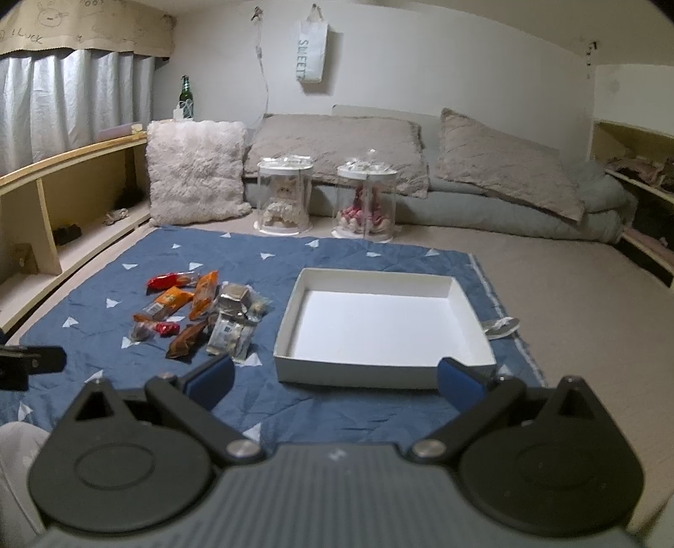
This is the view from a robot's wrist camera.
> Find the depth of the spot at pixel column 349, row 197. Report lengths in centimeters. Answer in a sentence.
It's about 98.7 cm away.
> What's the range from the camera to the spot at pixel column 467, row 353? Report lengths in centimeters. Tell me briefly.
Somewhere near 48.7 cm.
> nearer the camera? the spot at pixel column 344, row 489 or the spot at pixel column 302, row 233
Tell me briefly.
The spot at pixel column 344, row 489.
